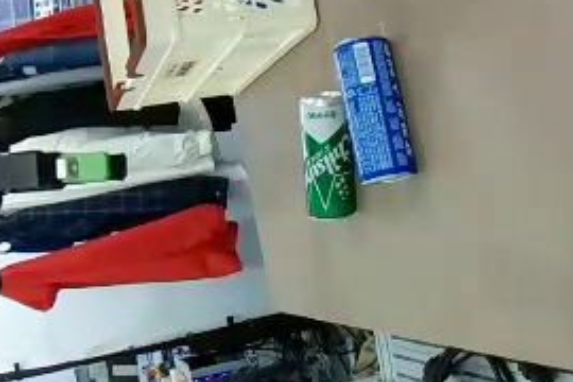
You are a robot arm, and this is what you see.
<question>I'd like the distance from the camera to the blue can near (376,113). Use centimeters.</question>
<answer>67.6 cm.</answer>
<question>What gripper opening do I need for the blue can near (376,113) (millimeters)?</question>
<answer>I'd estimate 53 mm.</answer>
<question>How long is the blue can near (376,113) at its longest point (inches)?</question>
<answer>I make the blue can near (376,113) about 5.1 in.</answer>
